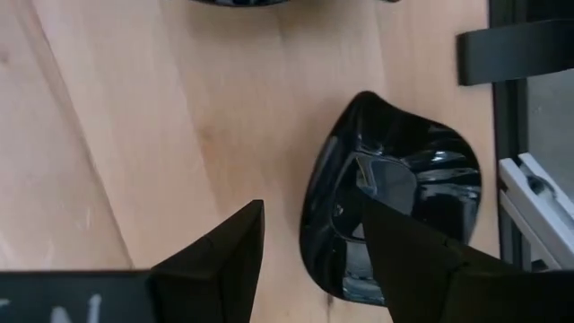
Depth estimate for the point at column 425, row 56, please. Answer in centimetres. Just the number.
13.8
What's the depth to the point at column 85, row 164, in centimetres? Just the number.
12.6
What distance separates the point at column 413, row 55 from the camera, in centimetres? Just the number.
13.8
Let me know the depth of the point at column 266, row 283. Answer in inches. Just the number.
6.0
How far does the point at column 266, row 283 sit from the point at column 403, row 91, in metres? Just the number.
0.119
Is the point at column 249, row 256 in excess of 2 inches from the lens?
yes
